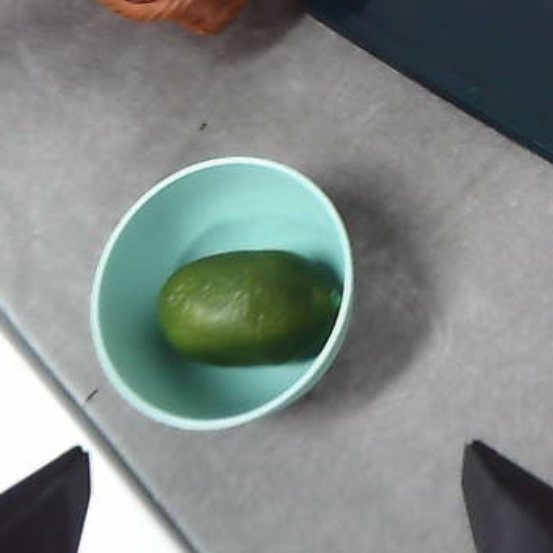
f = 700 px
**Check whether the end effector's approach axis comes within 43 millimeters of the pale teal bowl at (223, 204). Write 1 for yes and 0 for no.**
1

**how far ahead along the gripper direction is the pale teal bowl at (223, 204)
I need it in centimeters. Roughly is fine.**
23 centimeters

